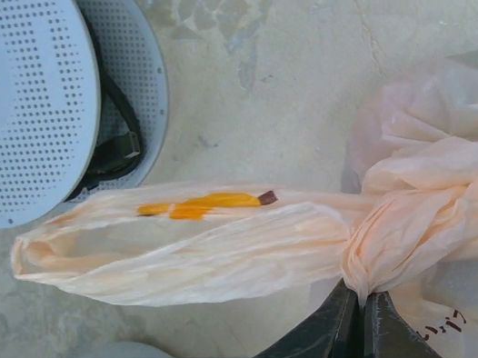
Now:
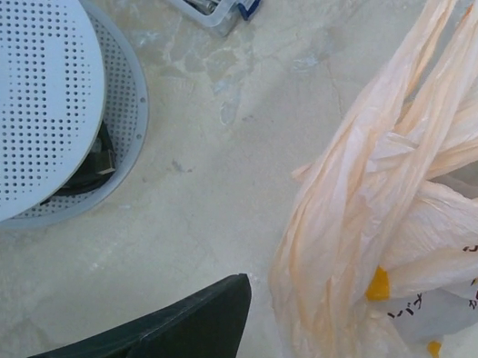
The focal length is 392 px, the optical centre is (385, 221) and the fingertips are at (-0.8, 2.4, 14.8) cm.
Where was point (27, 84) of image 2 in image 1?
[28, 75]
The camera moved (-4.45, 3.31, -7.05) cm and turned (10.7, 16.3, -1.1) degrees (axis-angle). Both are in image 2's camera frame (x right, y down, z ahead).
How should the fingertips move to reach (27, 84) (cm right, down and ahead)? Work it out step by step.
Match in image 1: (28, 75)
Lens distortion: small
With the camera's turn undone = (28, 75) rotated by (-10.7, -16.3, 1.1) degrees = (-213, 104)
Shift in x = -213 − 27 = -240 px
Pixels from centre = -213 − 385 = -598 px
Depth = (focal length × move right − pixels from centre × move ahead) ÷ shift = (392 × (-4.45) − (-598) × (-7.05)) ÷ (-240) = (-1744.4 − 4215.9) ÷ (-240) = -5960.3 ÷ (-240) = 24.8 cm
Right of the camera ≈ -22.9 cm
Down from the camera ≈ -8.8 cm
From the fingertips = (right, down, depth) − fingertips = (-22.9, -8.8, 24.8) − (-0.8, 2.4, 14.8) = (-22.1, -11.2, 10.0) cm
Between the fingers? no
